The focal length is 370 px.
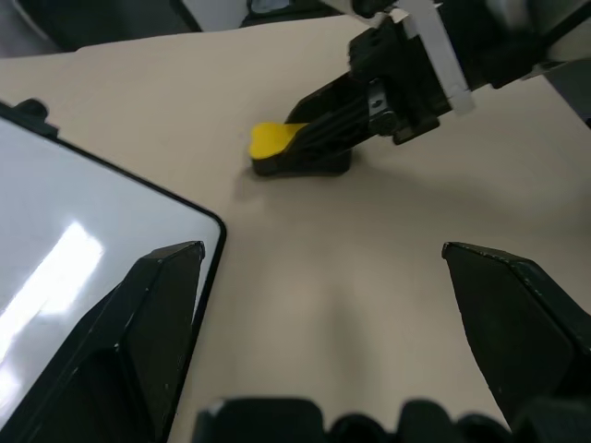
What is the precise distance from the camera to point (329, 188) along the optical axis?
0.25 meters

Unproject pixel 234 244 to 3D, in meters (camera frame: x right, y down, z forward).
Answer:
(-0.037, 0.012, 0.219)

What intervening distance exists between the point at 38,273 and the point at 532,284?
0.557ft

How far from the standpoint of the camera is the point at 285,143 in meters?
0.23

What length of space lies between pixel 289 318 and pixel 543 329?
0.13 metres

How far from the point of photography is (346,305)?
0.19m

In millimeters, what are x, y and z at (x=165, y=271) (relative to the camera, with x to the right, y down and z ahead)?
(-27, 10, 75)

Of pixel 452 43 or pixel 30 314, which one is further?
pixel 452 43

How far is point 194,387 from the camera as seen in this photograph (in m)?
0.16

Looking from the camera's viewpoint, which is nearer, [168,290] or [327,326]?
[168,290]

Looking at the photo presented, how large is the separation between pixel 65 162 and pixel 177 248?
0.433 ft

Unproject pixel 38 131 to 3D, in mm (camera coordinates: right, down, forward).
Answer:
(-130, -47, 182)

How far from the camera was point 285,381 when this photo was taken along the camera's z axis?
0.17 m

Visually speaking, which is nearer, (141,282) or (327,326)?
(141,282)

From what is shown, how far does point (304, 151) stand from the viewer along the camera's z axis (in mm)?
216

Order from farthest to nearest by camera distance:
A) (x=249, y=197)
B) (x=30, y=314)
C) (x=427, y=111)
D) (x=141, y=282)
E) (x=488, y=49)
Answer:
(x=249, y=197) > (x=427, y=111) > (x=488, y=49) > (x=30, y=314) > (x=141, y=282)

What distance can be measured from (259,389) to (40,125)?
0.17 meters

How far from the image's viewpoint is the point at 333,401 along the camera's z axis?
158mm

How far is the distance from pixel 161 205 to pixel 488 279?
0.555ft

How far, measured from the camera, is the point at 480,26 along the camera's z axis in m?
0.17

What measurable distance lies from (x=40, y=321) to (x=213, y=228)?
96mm

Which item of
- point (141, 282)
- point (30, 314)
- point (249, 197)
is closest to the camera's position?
point (141, 282)

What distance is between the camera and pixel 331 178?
0.839 ft
